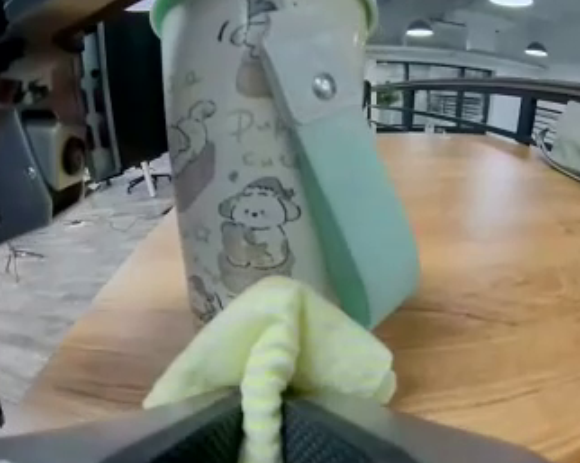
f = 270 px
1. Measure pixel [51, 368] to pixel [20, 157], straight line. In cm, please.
15.8 cm.
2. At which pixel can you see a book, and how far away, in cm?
Book not visible.
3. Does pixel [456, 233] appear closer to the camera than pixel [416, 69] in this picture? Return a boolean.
True
